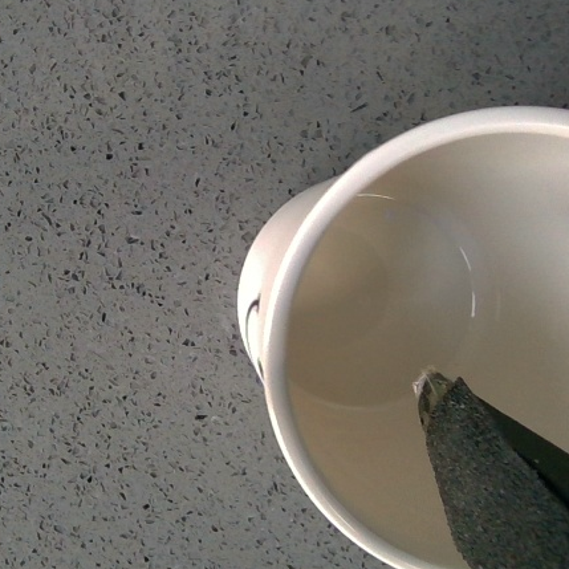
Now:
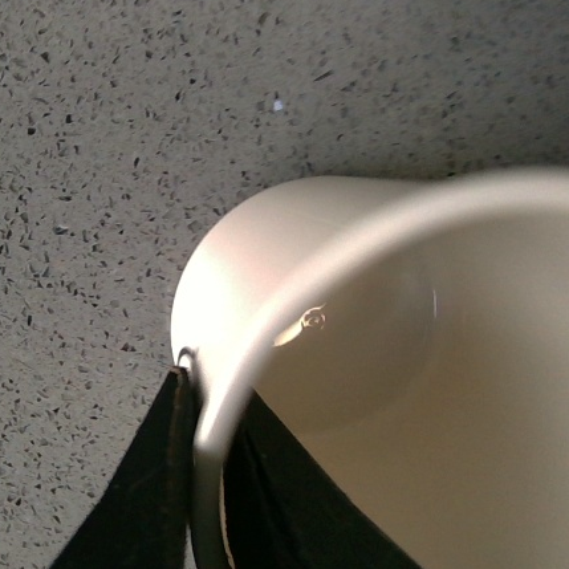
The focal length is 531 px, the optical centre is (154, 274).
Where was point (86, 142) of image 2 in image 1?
[155, 165]
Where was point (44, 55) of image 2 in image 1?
[121, 94]
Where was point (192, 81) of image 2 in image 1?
[246, 114]
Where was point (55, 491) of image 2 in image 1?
[121, 470]
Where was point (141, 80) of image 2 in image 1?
[202, 113]
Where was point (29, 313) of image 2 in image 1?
[104, 311]
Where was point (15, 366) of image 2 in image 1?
[90, 357]
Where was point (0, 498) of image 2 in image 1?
[74, 474]
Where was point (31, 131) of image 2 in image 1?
[109, 157]
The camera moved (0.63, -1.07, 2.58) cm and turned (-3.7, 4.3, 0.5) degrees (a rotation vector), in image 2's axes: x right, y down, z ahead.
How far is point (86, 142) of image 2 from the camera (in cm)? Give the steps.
In image 1: (155, 165)
Lens distortion: small
Without the rotation = (155, 165) rotated by (3.7, -4.3, -0.5) degrees = (114, 129)
Parallax in x = 114 − 86 = 28 px
Pixels from centre = 114 − 154 = -40 px
Depth = (focal length × move right − pixels from centre × move ahead) / parallax = (531 × 0.63 − (-40) × 2.58) / 28 = (334.53 − (-103.2)) / 28 = 437.73 / 28 = 15.6 cm
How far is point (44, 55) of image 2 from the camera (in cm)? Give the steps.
In image 1: (121, 94)
Lens distortion: small
Without the rotation = (121, 94) rotated by (3.7, -4.3, -0.5) degrees = (78, 54)
Parallax in x = 78 − 44 = 34 px
Pixels from centre = 78 − 154 = -76 px
Depth = (focal length × move right − pixels from centre × move ahead) / parallax = (531 × 0.63 − (-76) × 2.58) / 34 = (334.53 − (-196.08)) / 34 = 530.61 / 34 = 15.6 cm
